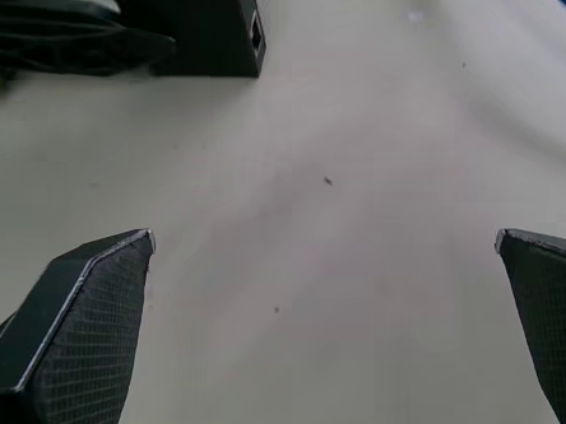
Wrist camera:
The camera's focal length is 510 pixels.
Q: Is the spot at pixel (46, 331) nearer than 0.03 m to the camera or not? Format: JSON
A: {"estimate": false}
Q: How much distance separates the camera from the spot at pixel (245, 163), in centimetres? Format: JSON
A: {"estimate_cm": 17.7}
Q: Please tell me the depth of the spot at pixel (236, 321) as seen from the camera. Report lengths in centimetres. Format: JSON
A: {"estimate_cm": 14.2}
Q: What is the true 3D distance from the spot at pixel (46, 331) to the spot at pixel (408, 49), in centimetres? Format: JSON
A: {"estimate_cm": 16.9}
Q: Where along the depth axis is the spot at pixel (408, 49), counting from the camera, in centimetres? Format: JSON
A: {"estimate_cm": 19.2}
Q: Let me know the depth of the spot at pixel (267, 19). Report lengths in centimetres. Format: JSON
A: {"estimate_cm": 21.2}
